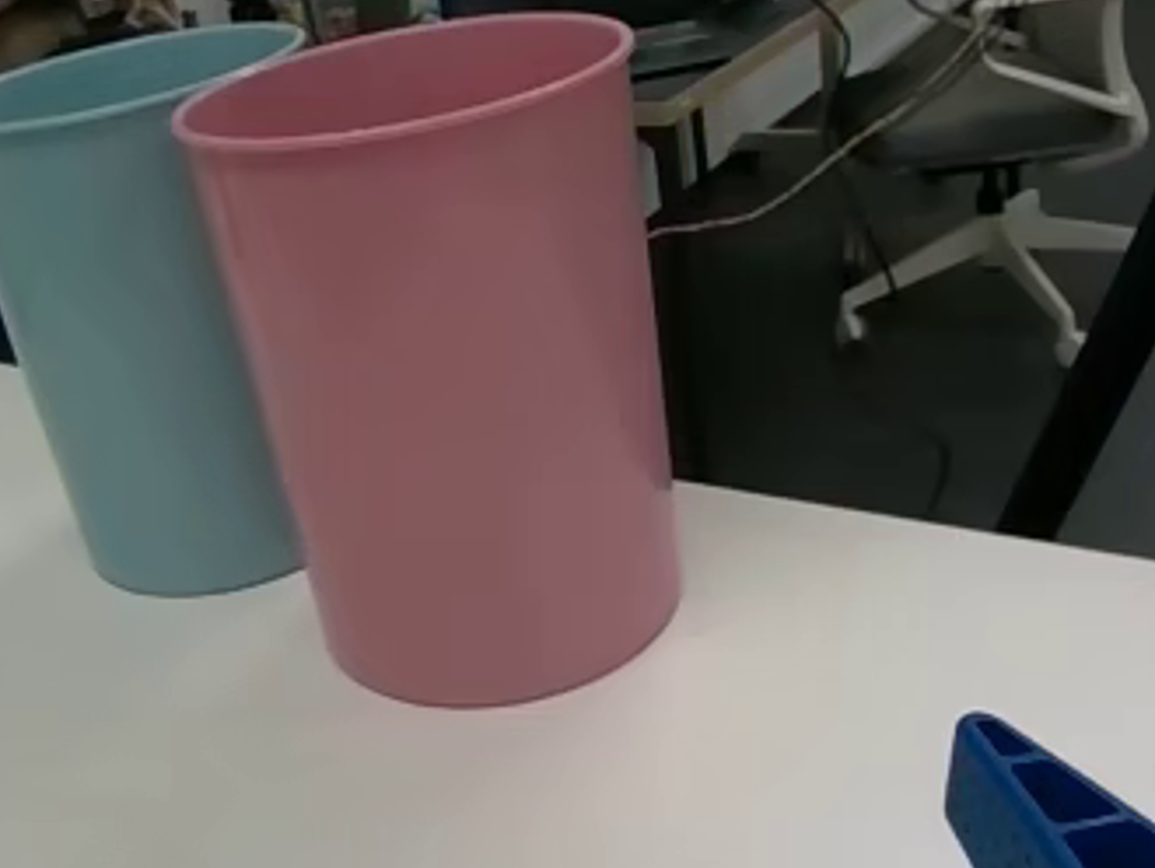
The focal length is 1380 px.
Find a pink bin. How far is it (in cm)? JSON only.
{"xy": [442, 306], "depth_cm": 43.3}
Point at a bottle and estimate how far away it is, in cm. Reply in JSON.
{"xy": [330, 1], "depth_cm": 156.9}
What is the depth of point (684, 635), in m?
0.519
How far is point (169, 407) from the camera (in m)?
0.569
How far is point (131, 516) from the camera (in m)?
0.595
